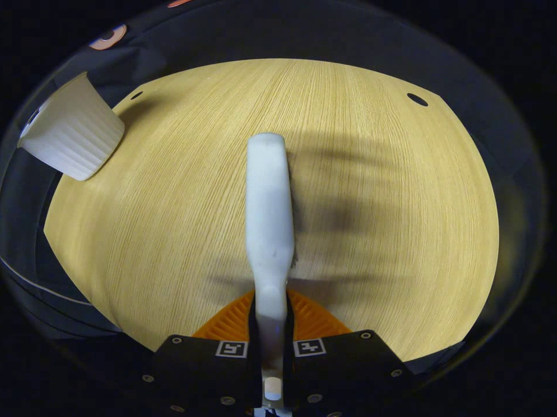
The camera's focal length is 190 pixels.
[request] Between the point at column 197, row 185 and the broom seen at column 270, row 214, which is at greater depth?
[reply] the point at column 197, row 185
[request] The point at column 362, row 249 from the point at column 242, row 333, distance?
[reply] 13 centimeters
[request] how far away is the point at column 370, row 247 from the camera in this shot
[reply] 16 centimeters
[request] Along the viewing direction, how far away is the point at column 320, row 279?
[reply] 16 centimeters
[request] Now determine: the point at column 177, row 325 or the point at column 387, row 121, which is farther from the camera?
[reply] the point at column 387, row 121
